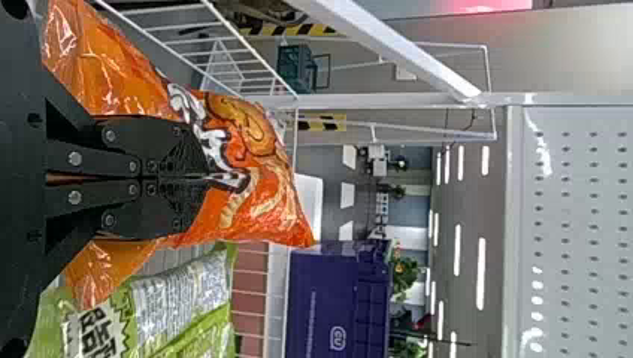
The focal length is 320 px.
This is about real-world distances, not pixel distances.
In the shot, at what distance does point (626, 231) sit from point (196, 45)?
2020 mm

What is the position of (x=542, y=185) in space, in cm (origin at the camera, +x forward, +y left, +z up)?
(34.6, -24.4, -0.9)

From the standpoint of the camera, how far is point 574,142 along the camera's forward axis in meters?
0.342

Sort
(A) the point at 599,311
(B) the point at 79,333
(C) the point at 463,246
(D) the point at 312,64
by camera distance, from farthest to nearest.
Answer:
(C) the point at 463,246
(D) the point at 312,64
(A) the point at 599,311
(B) the point at 79,333

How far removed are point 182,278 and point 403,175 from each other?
7.949 meters

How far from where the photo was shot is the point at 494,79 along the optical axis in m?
1.835

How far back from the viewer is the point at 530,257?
0.343 metres

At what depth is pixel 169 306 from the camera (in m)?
0.270

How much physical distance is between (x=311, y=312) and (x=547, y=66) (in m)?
1.830

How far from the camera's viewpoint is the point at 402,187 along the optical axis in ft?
26.047

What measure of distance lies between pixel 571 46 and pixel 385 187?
6.357m

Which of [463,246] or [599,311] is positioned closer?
[599,311]

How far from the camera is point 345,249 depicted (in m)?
1.138

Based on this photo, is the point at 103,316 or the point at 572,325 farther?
the point at 572,325

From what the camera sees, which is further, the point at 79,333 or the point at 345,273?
the point at 345,273

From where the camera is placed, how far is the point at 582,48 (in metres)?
1.748

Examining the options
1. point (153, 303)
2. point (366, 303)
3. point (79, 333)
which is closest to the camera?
point (79, 333)

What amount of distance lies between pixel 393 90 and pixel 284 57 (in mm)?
678

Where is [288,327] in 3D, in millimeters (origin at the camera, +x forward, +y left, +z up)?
(1059, 91, -493)

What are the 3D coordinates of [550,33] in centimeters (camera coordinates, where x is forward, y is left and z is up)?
(180.0, -131.3, 81.3)

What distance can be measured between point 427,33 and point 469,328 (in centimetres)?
532.4

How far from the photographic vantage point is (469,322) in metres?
5.541

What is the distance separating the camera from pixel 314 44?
210.0 centimetres
